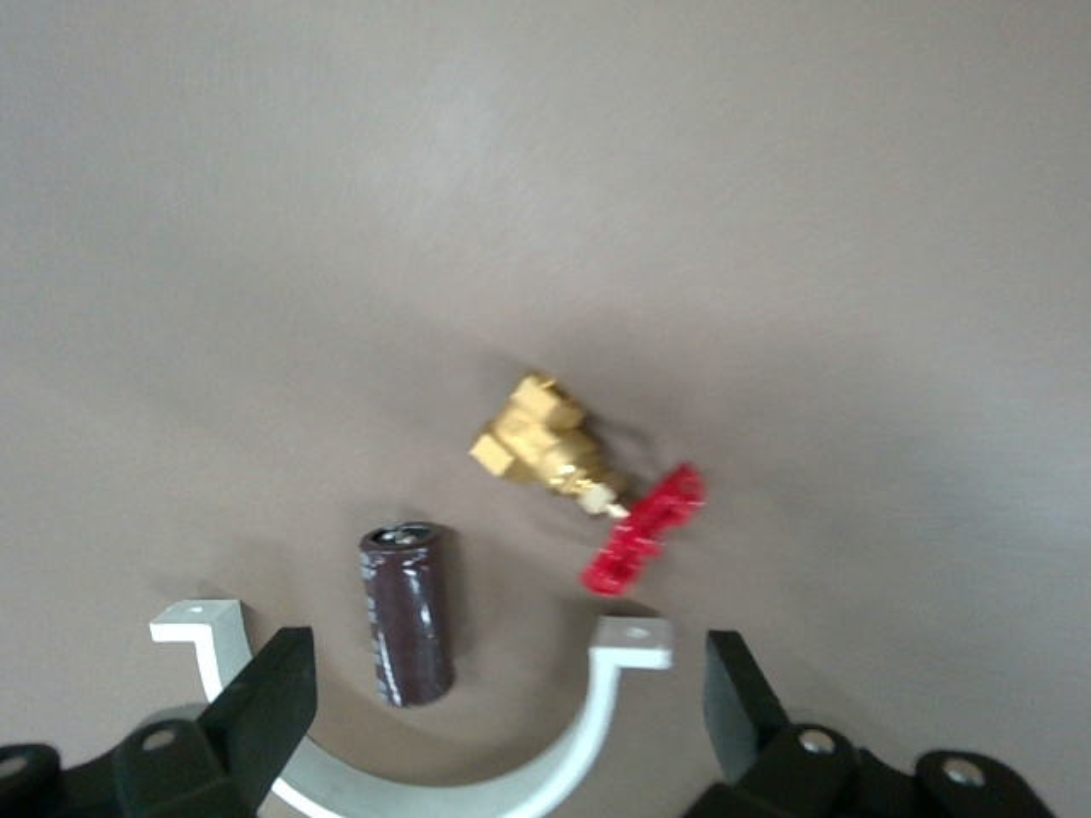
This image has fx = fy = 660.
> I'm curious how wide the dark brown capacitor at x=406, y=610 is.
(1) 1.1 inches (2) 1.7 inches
1
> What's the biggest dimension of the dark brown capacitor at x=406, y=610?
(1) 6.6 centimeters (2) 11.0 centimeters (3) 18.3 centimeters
1
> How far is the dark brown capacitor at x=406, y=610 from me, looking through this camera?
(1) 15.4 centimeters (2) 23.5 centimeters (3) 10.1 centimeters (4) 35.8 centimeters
2
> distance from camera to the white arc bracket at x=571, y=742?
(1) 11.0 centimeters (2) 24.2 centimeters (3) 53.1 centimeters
2
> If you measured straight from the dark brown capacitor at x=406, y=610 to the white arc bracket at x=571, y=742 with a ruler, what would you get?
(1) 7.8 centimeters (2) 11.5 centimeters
1
